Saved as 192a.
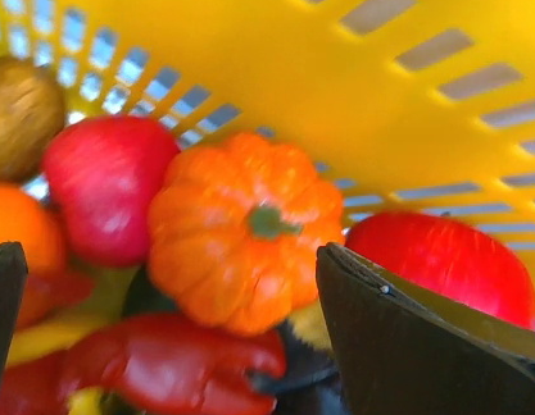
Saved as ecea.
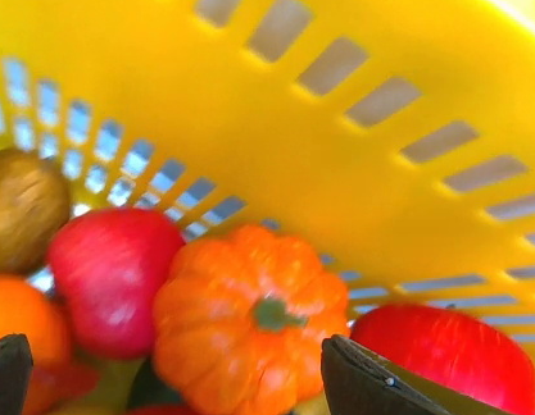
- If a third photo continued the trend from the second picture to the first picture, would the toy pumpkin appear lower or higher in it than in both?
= higher
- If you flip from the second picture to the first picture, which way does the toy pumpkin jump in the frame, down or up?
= up
